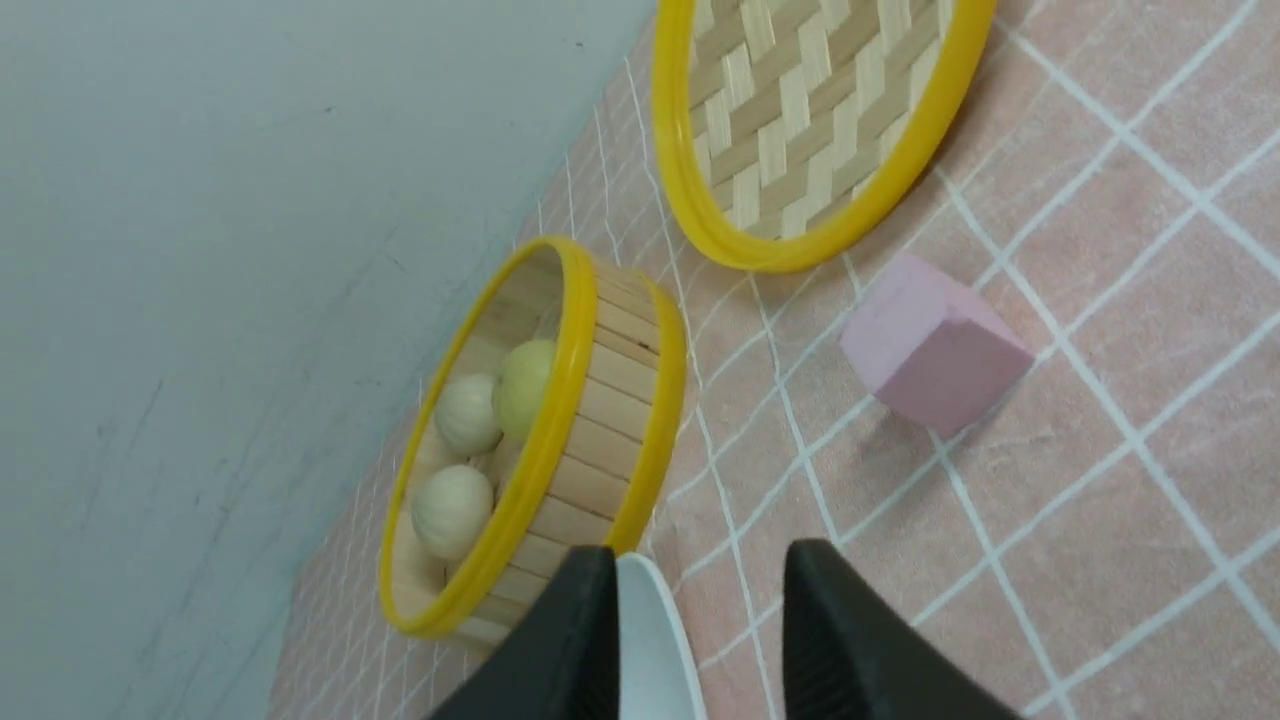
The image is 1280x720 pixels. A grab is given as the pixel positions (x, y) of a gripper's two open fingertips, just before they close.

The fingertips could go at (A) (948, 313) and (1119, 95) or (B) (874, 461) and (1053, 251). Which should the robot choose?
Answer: B

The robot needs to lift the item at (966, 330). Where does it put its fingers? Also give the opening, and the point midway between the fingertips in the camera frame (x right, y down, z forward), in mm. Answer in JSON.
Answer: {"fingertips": [[889, 421], [1020, 283]], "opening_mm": 58, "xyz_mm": [90, -6, 280]}

